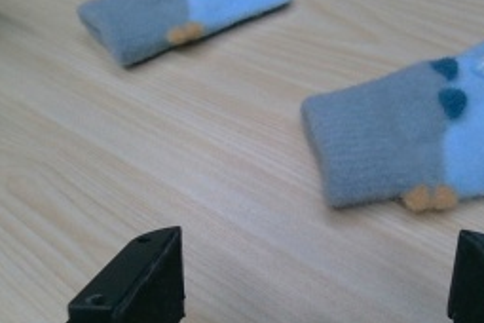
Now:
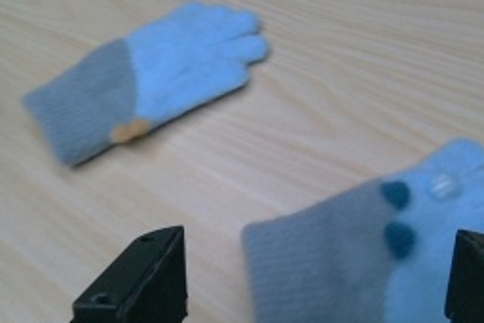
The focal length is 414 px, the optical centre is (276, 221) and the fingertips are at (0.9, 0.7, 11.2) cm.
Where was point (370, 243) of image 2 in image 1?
[424, 107]
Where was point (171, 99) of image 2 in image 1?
[223, 9]
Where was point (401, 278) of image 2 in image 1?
[456, 135]
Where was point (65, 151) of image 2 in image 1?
[124, 46]
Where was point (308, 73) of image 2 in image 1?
out of view
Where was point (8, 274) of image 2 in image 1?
[71, 151]
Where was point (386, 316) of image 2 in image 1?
[445, 162]
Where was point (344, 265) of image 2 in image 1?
[401, 125]
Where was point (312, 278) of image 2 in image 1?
[370, 136]
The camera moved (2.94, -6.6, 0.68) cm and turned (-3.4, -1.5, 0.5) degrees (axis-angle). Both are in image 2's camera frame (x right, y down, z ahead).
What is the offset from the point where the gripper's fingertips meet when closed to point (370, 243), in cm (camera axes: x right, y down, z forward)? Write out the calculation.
Same point in image 1: (424, 107)
Lens distortion: small
With the camera's turn undone = (424, 107) rotated by (3.4, 1.5, -0.5) degrees = (438, 77)
Disparity in y = 77 - 243 = -166 px
Pixels from centre = 77 - 221 = -144 px
Depth = (focal length × move down - pixels from centre × move ahead) / disparity = (414 × (-6.6) - (-144) × 0.68) / (-166) = (-2732.4 - (-97.92)) / (-166) = -2634.48 / (-166) = 15.9 cm
Right of the camera = (x - centre x) × depth / focal length = (370 - 276) × 15.9 / 414 = 3.6 cm
Down from the camera = (y - centre y) × depth / focal length = (243 - 221) × 15.9 / 414 = 0.8 cm
Offset = (right, down, depth) - fingertips = (3.6, 0.8, 15.9) - (0.9, 0.7, 11.2) = (2.7, 0.1, 4.7) cm
Would closing now pinch that exact spot? no
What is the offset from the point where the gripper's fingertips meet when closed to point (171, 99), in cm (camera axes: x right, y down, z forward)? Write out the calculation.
Same point in image 1: (223, 9)
Lens distortion: small
With the camera's turn undone = (223, 9) rotated by (3.4, 1.5, -0.5) degrees = (230, -22)
Disparity in y = -22 - 99 = -121 px
Pixels from centre = -22 - 221 = -243 px
Depth = (focal length × move down - pixels from centre × move ahead) / disparity = (414 × (-6.6) - (-243) × 0.68) / (-121) = (-2732.4 - (-165.24)) / (-121) = -2567.16 / (-121) = 21.2 cm
Right of the camera = (x - centre x) × depth / focal length = (171 - 276) × 21.2 / 414 = -5.4 cm
Down from the camera = (y - centre y) × depth / focal length = (99 - 221) × 21.2 / 414 = -6.2 cm
Offset = (right, down, depth) - fingertips = (-5.4, -6.2, 21.2) - (0.9, 0.7, 11.2) = (-6.3, -6.9, 10.0) cm
Would closing now pinch that exact spot? no
